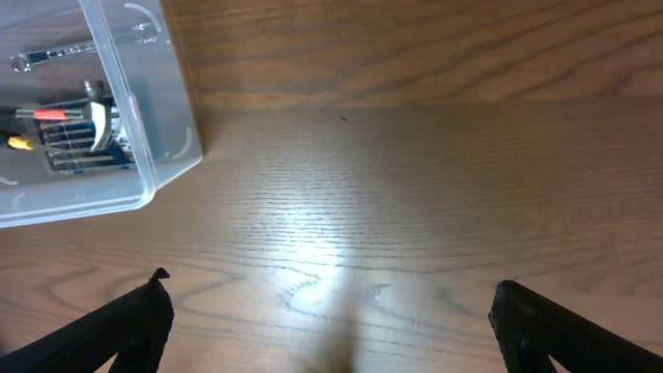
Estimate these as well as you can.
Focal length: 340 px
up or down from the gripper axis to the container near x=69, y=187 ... down
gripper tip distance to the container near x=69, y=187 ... 38.3 cm
